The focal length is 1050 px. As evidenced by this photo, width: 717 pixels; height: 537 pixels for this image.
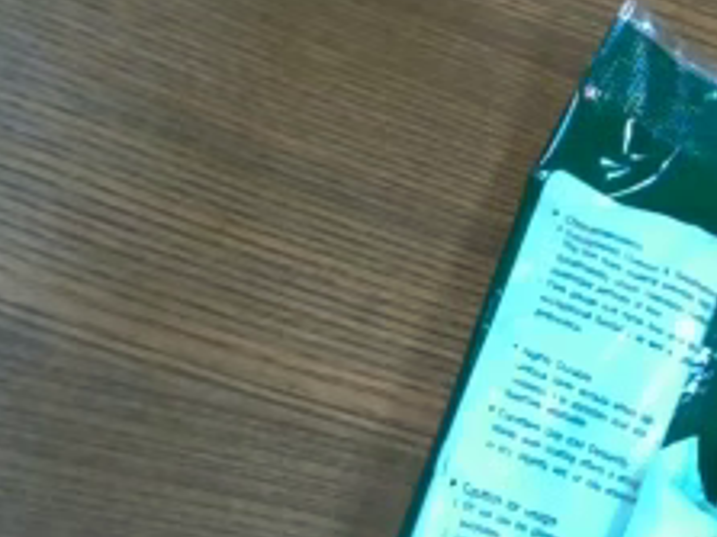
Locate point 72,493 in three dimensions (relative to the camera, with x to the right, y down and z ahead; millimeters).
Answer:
(-59, 48, 241)

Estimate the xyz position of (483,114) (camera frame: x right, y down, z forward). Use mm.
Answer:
(32, -38, 260)

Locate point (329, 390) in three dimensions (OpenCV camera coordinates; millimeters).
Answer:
(-5, 28, 249)

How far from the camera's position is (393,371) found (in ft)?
0.82

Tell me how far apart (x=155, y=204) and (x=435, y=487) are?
89mm

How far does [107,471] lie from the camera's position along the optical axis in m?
0.24

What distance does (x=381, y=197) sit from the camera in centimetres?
25.6

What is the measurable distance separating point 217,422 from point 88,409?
2.7 centimetres

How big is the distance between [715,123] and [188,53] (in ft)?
0.42

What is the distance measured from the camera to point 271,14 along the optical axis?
0.26 meters

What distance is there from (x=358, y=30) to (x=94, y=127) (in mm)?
64

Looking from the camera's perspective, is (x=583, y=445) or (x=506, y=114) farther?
(x=506, y=114)

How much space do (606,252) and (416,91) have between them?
6.1cm

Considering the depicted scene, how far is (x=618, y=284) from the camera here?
9.60 inches

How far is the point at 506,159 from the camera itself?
26.0 cm

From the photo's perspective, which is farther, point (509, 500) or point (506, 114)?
point (506, 114)

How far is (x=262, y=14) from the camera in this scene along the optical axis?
25.8 cm

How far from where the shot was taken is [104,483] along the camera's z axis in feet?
0.80

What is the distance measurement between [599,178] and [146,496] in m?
0.12

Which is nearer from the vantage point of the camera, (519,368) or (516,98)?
(519,368)

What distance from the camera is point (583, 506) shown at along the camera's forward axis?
0.23 meters
